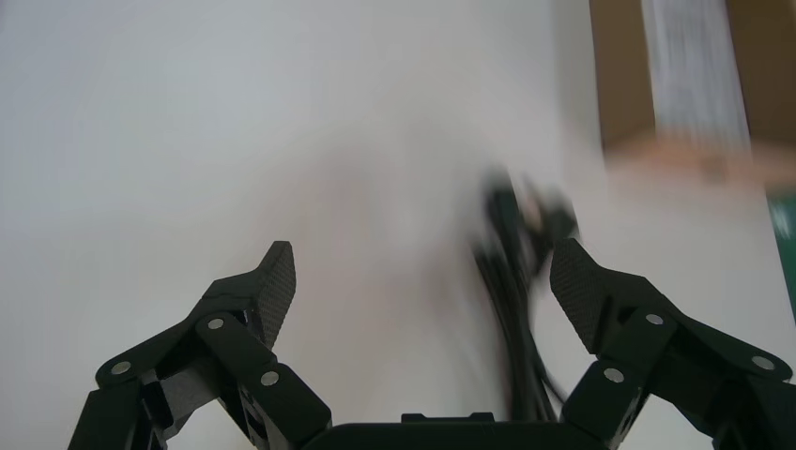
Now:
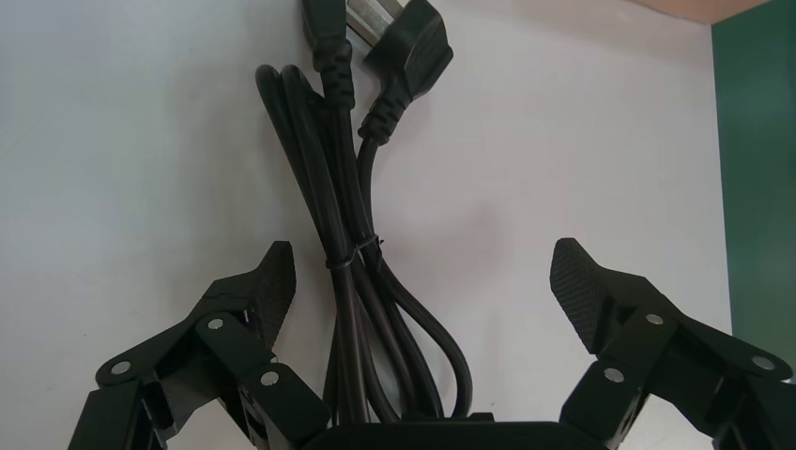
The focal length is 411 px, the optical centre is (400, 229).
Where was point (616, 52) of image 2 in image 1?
[665, 221]
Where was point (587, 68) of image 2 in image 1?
[644, 235]
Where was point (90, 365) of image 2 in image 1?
hidden
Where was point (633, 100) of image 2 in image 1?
[682, 254]
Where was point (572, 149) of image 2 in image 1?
hidden
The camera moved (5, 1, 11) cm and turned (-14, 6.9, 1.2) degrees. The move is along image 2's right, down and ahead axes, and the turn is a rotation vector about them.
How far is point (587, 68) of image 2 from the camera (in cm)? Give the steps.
In image 1: (644, 235)
Lens distortion: small
With the camera's turn undone = (644, 235) rotated by (14, -6.9, -1.2) degrees = (586, 131)
Shift in y = 131 - 68 = 63 px
Pixels from centre = 131 - 229 = -98 px
Depth = (focal length × move down - pixels from centre × move ahead) / shift = (411 × 1 - (-98) × 11) / 63 = (411 - (-1078)) / 63 = 1489 / 63 = 23.6 cm
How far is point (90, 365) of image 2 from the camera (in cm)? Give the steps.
In image 1: hidden, so can't triangulate
Depth ≈ 12.5 cm
